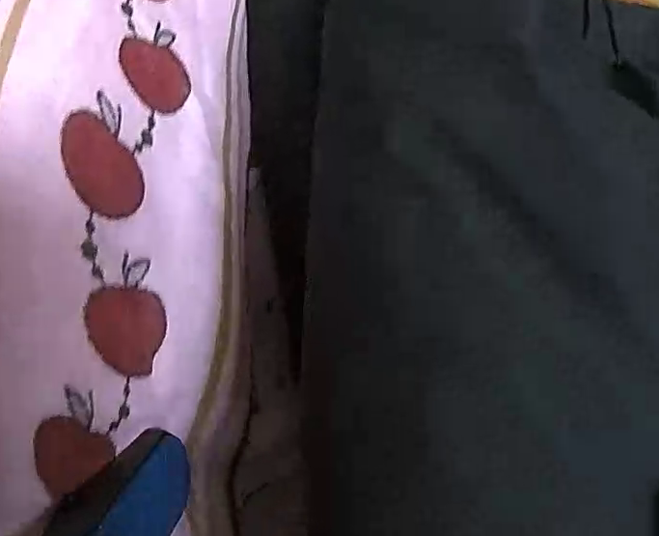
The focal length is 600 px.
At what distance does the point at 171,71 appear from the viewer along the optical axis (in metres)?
0.105

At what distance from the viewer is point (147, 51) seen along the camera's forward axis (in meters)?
0.102

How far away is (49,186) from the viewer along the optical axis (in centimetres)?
8.0

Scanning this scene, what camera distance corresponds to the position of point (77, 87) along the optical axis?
0.087m

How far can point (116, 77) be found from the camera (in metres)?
0.094

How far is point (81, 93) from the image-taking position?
0.087 metres

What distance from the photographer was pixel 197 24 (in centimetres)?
11.5

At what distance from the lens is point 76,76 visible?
0.086 meters
